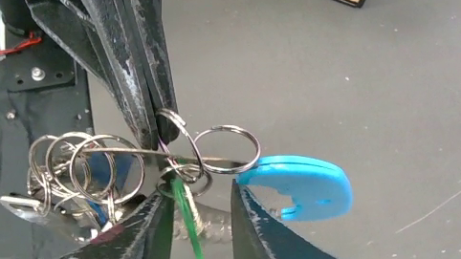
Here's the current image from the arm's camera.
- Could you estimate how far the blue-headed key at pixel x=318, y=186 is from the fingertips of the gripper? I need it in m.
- Close to 0.051 m.
